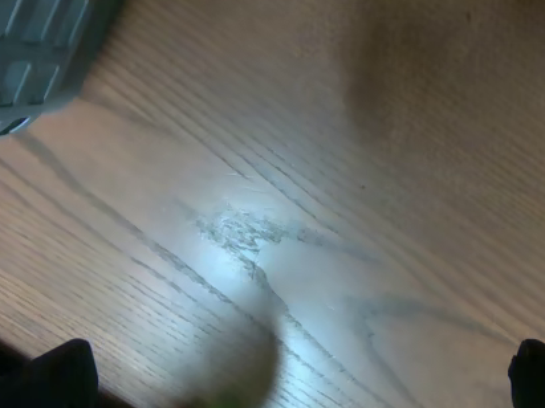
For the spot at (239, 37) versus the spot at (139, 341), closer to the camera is the spot at (239, 37).
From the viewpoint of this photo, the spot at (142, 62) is 10.2 inches away.
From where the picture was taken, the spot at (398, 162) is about 9.6 inches away.
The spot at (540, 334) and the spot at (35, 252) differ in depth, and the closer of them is the spot at (540, 334).
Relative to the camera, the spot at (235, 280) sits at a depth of 10.9 inches.
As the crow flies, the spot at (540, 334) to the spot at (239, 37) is 9.9 inches.
